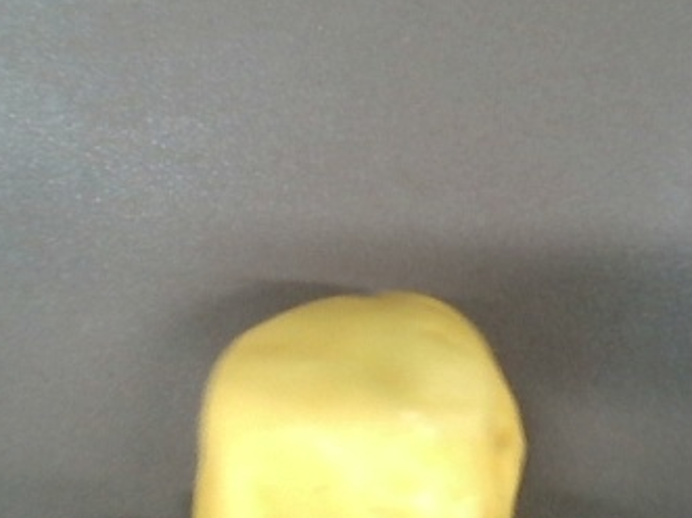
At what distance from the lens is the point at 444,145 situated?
0.164 meters

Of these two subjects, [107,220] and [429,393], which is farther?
[107,220]

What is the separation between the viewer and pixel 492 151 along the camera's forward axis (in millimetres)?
164

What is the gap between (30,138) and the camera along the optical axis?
0.168m

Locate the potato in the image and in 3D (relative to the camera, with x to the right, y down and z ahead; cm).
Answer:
(356, 510), at (0.2, 3.8, 12.1)

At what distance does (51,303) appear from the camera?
0.168m

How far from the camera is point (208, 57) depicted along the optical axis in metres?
0.166

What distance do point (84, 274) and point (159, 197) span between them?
0.073 feet

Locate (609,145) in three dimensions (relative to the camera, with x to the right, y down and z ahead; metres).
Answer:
(0.053, -0.023, 0.163)

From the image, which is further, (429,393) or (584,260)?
(584,260)

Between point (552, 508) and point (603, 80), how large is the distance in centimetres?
8.9

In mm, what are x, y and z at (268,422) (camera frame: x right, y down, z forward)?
(-12, 25, 125)

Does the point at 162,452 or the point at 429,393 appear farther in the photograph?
the point at 162,452

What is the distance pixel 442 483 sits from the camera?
0.398 feet

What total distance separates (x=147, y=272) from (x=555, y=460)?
9.2 cm

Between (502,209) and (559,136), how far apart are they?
19 millimetres

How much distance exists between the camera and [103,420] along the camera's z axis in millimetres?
168

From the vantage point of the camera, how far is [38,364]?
0.169 metres
